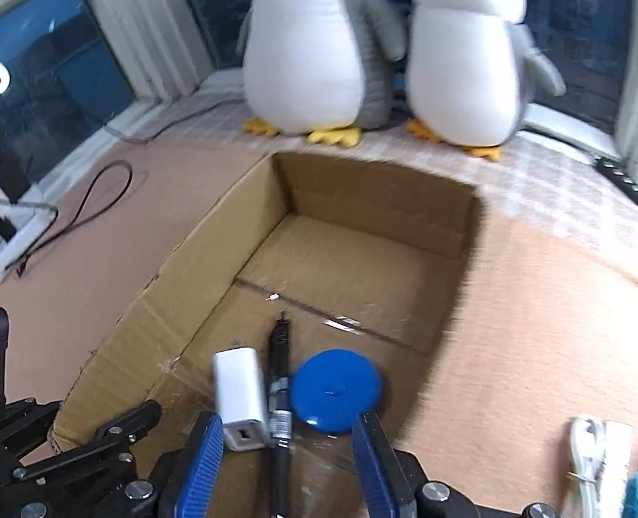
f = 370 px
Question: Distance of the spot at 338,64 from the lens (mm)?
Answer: 334

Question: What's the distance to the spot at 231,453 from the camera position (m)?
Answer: 0.186

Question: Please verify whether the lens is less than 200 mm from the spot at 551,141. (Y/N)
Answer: N

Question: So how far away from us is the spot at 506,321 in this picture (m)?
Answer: 0.220

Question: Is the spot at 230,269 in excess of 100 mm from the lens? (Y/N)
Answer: Y

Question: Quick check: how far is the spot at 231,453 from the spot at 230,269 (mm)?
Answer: 135

